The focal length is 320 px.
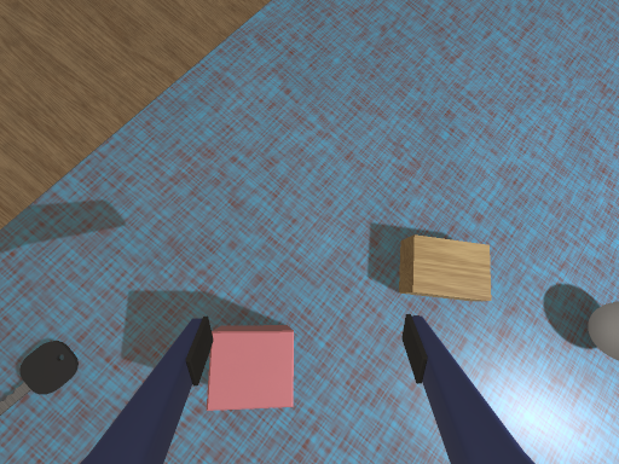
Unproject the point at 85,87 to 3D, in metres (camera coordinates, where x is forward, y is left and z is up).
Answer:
(1.080, 0.760, 0.490)

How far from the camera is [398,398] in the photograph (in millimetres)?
215

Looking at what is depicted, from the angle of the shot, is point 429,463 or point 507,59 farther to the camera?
point 507,59

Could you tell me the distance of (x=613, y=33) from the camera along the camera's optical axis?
0.32 meters

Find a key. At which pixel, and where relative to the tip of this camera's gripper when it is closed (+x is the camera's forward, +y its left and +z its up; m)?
(44, 371), offset (0.071, 0.154, -0.047)

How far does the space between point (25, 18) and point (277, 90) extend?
1423 mm

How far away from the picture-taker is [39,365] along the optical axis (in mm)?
186

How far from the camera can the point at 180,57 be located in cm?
115.7

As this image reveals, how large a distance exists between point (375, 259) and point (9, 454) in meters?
0.25

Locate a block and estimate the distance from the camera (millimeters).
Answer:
(445,268), 216 millimeters

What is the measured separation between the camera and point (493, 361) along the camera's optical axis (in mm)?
230

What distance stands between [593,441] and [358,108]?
30.1cm

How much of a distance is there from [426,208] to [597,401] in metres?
0.19

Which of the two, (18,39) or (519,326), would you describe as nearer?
(519,326)

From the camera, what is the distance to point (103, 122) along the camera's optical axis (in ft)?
3.49

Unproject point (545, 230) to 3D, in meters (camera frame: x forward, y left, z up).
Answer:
(0.260, -0.193, 0.001)

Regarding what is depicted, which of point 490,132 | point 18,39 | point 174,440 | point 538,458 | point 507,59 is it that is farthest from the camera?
point 18,39

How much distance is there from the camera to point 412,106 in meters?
0.27

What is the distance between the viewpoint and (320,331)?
217mm
